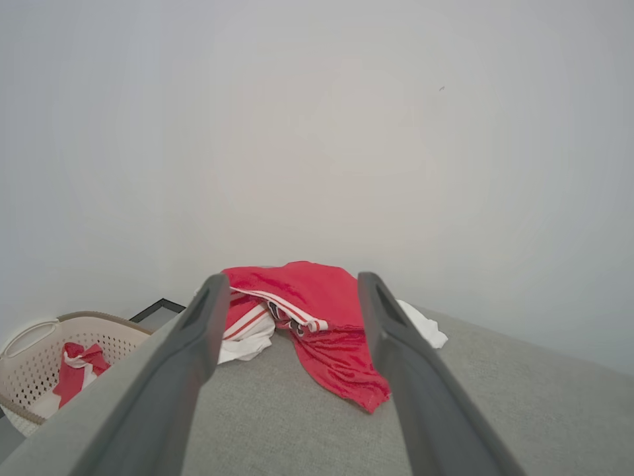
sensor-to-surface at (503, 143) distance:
21.3 in
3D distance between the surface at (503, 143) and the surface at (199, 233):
26.2 in
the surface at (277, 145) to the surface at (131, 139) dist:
13.8 in
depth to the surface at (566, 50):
18.6 in
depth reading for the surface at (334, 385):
12.6 in
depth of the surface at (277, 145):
25.1 in
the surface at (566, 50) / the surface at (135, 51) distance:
29.7 in
